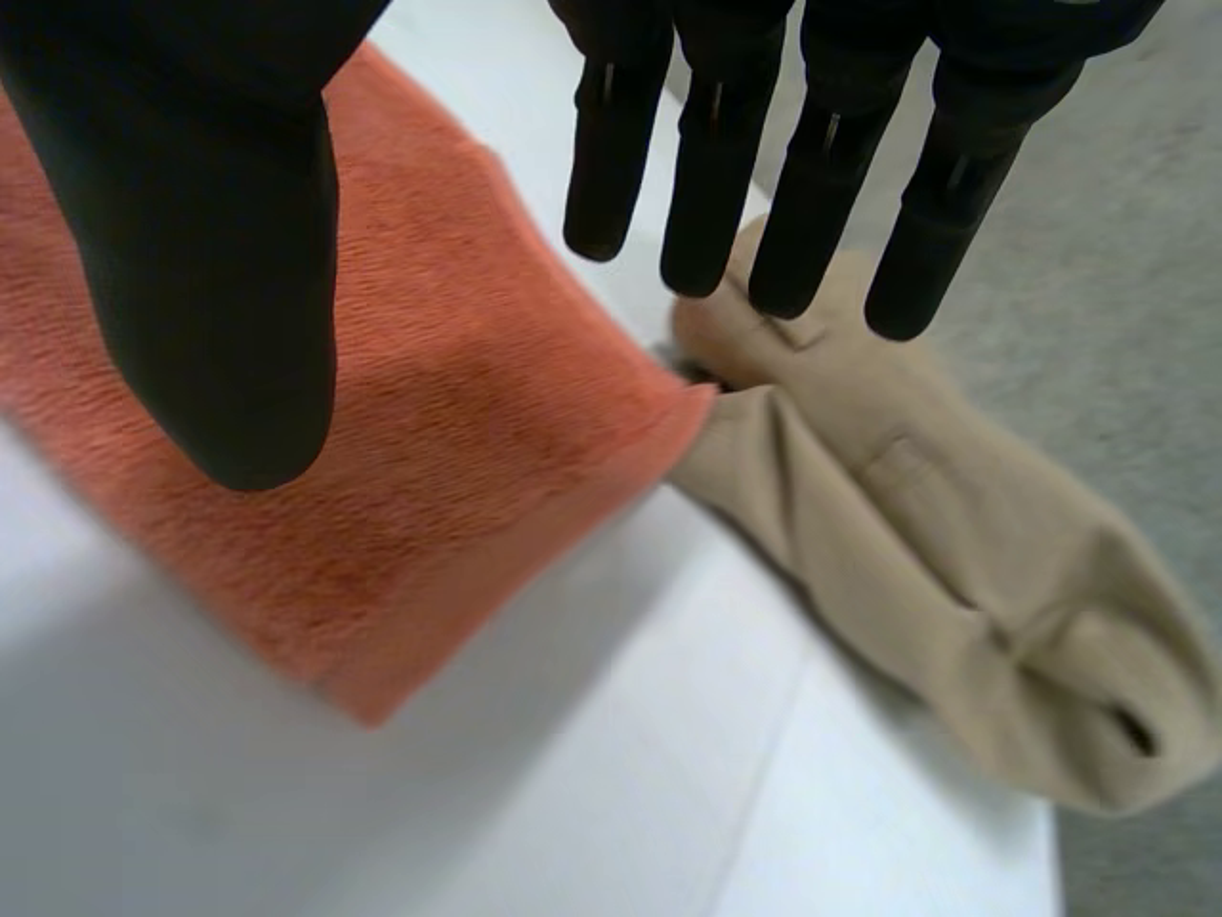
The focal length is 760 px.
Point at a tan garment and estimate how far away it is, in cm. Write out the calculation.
Location: (965, 564)
Edge pixels: (843, 635), (1030, 447)
Size in the image = √((1030 - 843)² + (635 - 447)²) = 265 px
Physical size ≈ 8.3 cm
Distance = focal length × physical size / size in the image = 760 × 8.3 / 265 = 23.8 cm
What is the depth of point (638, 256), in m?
0.37
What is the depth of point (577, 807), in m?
0.16
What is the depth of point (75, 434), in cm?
14.4
